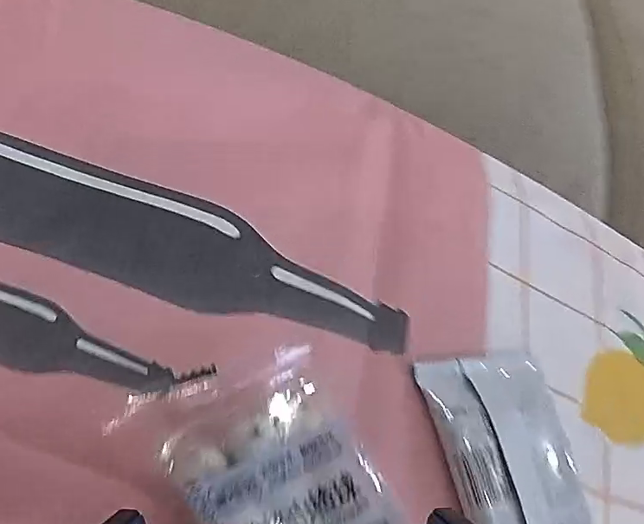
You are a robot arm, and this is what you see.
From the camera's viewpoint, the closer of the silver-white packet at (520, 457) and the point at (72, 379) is the point at (72, 379).
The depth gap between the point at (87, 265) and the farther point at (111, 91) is 4.3 cm.
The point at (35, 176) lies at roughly 20.4 cm from the camera.
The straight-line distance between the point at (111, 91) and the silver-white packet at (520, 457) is 20.5 cm.
